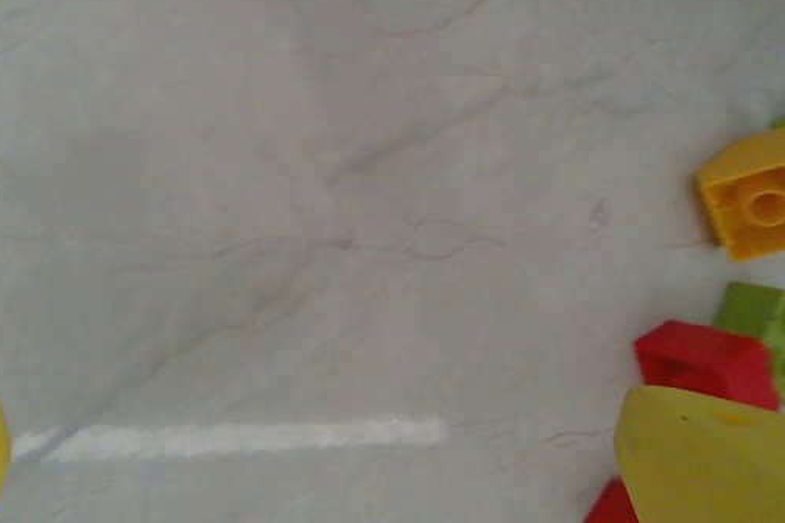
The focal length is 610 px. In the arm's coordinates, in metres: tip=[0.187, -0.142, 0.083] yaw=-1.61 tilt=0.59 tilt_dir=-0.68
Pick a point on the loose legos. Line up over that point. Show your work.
Loose legos: at (757, 193)
Going straight down, the gripper lands at: (209, 331)
Gap right in the image ≈ 0.176 m
Gap up in the image ≈ 0.035 m
Image right, in the arm's axes = (cos(yaw), sin(yaw)) = (cos(-1.61), sin(-1.61)) = (-0.039, -0.999)
Image up, in the arm's axes = (-sin(yaw), cos(yaw)) = (0.999, -0.039)
Move = gap right · image right + gap up · image up = 0.176 · (-0.039, -0.999) + 0.035 · (0.999, -0.039) = (0.028, -0.177) m
Goal = tip + move = (0.187, -0.142) + (0.028, -0.177) = (0.215, -0.319) m
Length of the move = √(0.028² + (-0.177)²) = 0.179 m
Lined up before moving (within 0.02 m)? 0.179 ≥ 0.02, so no
